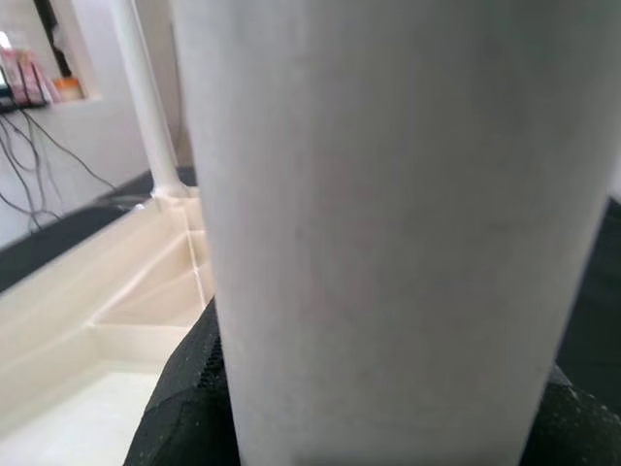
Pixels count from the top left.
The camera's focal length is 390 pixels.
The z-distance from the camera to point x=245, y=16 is 4 centimetres.
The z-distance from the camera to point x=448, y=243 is 5 centimetres.
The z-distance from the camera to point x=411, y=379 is 6 centimetres.
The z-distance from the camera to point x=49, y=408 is 28 centimetres.
